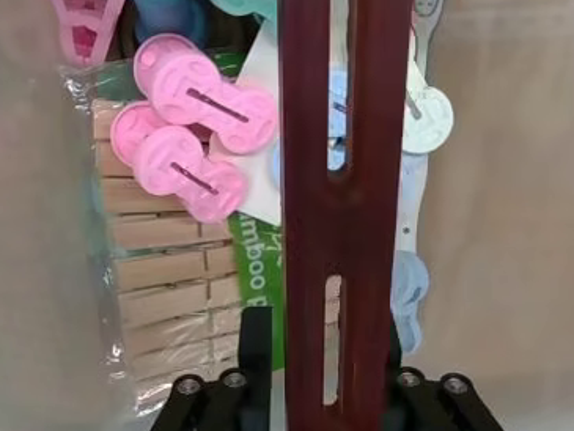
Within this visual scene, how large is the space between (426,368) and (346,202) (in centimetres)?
25.5

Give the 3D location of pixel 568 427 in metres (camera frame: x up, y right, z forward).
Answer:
(-0.132, 0.175, 0.376)

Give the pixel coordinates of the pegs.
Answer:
[167, 279]

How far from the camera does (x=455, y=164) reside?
0.293 meters

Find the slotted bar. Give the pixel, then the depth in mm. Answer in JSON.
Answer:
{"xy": [379, 74], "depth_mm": 108}

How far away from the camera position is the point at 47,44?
0.246m

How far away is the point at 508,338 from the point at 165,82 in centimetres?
24.0

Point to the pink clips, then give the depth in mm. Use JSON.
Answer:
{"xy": [186, 82], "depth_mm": 211}

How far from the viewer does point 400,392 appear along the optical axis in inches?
5.87

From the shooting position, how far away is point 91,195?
10.73 inches

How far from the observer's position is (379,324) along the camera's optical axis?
0.416 ft

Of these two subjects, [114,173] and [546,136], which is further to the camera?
[546,136]

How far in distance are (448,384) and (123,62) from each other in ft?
0.527

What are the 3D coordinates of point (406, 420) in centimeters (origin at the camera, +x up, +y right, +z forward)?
(-5.0, 2.9, 14.7)

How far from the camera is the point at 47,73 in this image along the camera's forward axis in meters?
0.251

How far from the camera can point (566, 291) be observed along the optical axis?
1.093ft

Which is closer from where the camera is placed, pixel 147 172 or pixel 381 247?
pixel 381 247

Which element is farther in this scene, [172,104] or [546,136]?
[546,136]

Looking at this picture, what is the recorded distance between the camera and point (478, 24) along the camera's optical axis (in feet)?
0.874

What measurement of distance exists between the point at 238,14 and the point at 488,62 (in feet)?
0.400
